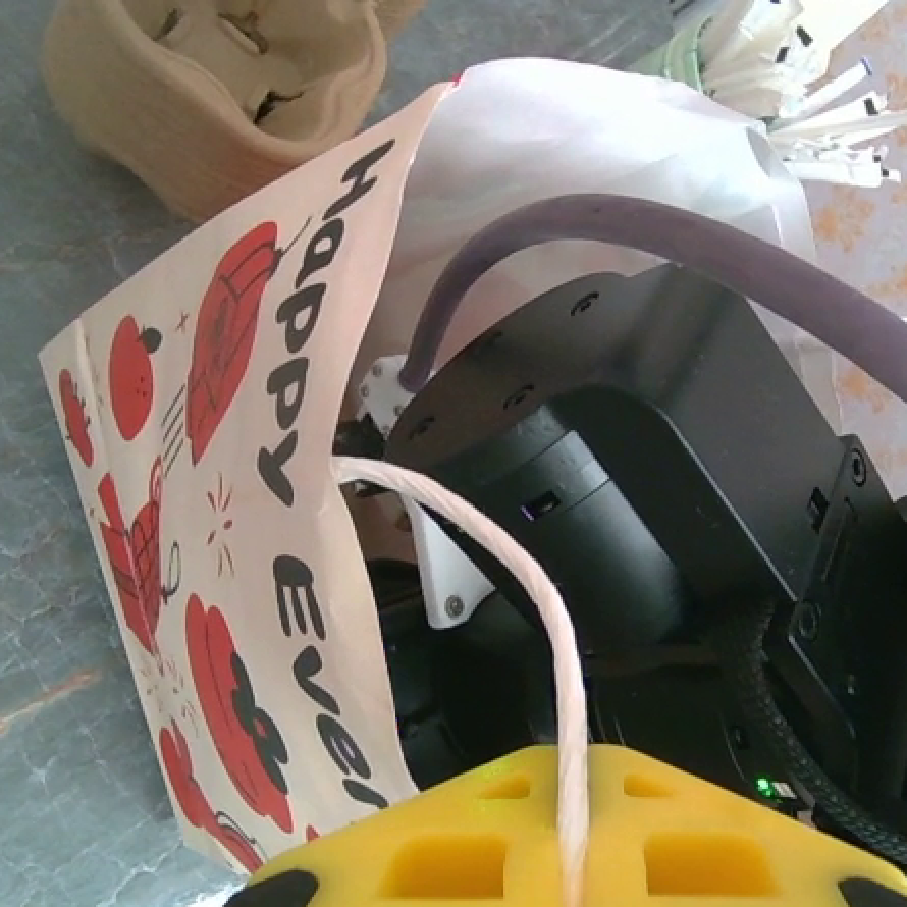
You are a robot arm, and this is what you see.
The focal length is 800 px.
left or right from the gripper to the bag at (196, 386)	left
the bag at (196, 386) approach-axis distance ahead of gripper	109 mm
